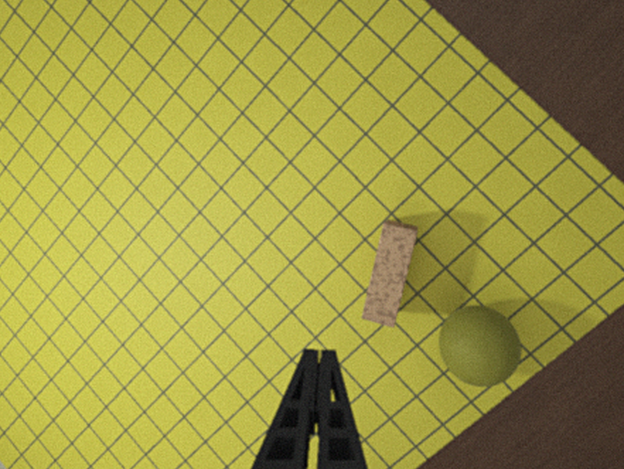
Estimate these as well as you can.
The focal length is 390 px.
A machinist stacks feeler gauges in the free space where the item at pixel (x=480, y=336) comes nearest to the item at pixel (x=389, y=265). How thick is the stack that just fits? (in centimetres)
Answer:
4
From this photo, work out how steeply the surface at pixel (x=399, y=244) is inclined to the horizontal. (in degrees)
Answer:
0
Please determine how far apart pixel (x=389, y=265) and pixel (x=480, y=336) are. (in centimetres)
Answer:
9
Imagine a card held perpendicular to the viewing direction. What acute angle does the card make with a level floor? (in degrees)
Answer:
17
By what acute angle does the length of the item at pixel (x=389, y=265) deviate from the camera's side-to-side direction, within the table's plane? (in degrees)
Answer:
78
